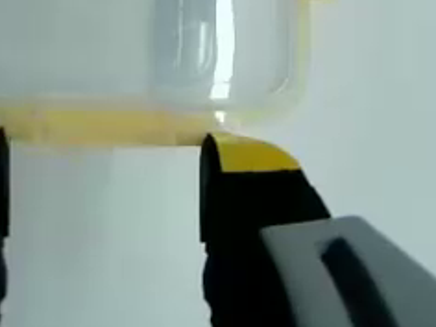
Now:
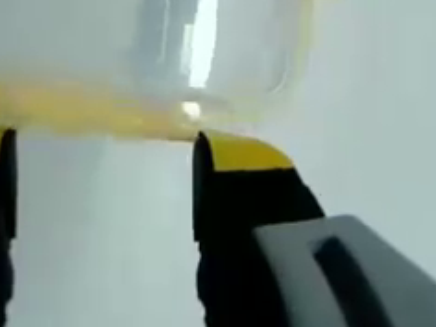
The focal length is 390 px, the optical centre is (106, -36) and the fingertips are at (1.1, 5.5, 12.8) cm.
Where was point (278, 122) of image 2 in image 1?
[283, 122]
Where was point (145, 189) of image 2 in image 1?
[155, 194]
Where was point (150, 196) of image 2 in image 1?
[163, 199]
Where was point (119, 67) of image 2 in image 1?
[134, 77]
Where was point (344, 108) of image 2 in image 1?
[353, 99]
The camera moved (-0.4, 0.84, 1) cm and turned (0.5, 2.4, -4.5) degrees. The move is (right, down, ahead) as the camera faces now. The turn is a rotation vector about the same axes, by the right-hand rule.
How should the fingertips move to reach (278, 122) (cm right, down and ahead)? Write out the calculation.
Match in image 1: (283, 122)
Lens distortion: too large to triangulate
Depth by eye ≈ 18.0 cm
Right of the camera ≈ 9.1 cm
Down from the camera ≈ 8.4 cm
From the fingertips = (right, down, depth) − fingertips = (9.1, 8.4, 18.0) − (1.1, 5.5, 12.8) = (8.0, 2.9, 5.2) cm
Between the fingers? no
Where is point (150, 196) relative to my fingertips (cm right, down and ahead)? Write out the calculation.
Match in image 1: (163, 199)
Lens distortion: too large to triangulate
Depth by eye ≈ 16.4 cm
Right of the camera ≈ 2.1 cm
Down from the camera ≈ 11.3 cm
From the fingertips = (right, down, depth) − fingertips = (2.1, 11.3, 16.4) − (1.1, 5.5, 12.8) = (1.0, 5.8, 3.6) cm
Between the fingers? no
